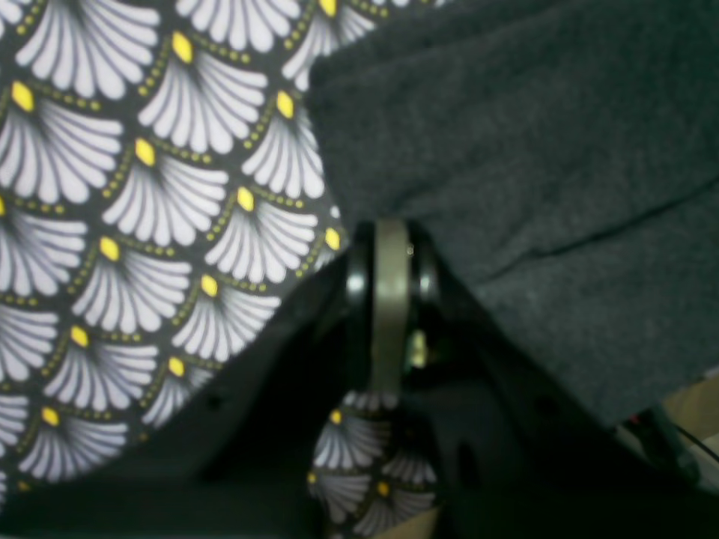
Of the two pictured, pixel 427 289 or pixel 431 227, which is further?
pixel 431 227

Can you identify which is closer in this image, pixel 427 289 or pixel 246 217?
pixel 427 289

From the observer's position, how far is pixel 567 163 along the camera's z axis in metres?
0.116

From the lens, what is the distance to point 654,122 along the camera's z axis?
11.5 centimetres

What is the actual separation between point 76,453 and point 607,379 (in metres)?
0.169

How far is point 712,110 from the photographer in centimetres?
11.6

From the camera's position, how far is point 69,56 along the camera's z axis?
9.9 centimetres

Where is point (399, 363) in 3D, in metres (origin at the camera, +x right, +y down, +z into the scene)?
(0.010, 0.023, 0.097)

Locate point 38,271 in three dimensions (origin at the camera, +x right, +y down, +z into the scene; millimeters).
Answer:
(-84, 1, 110)

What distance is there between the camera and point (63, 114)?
0.102 meters

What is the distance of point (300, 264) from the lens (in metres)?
0.120

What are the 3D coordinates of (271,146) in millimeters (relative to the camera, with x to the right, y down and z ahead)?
(-23, -33, 111)

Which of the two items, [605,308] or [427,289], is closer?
[427,289]

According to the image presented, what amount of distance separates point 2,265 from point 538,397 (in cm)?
13.0

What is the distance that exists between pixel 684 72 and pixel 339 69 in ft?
0.328

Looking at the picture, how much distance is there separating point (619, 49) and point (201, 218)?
0.410ft

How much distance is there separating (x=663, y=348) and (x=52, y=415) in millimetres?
193

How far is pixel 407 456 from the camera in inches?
5.64

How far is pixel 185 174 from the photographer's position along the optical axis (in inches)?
4.31

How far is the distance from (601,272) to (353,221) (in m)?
0.080

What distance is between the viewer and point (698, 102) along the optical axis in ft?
0.376
